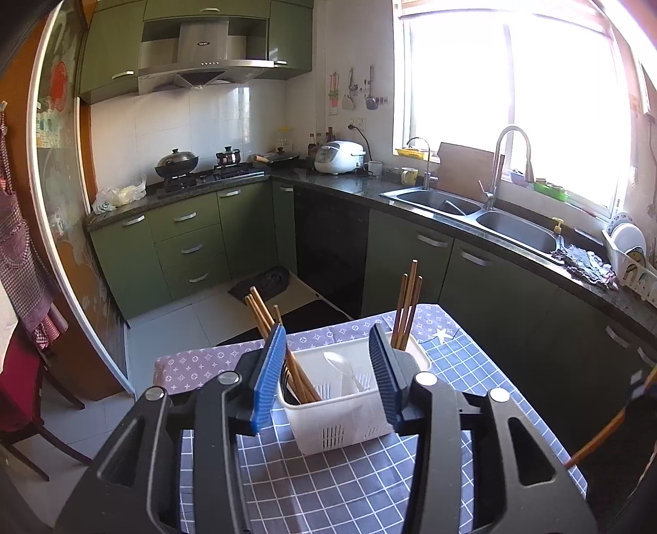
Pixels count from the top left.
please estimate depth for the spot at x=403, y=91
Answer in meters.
Estimated at 1.301 meters.
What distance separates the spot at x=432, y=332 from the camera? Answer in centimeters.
It's about 47.1 centimeters away.
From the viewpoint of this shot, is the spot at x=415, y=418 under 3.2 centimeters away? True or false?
False.
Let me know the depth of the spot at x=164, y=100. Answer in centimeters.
The depth is 131.0 centimeters.
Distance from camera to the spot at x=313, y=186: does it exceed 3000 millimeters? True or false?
False.
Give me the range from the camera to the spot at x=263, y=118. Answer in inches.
Maybe 75.3 inches.
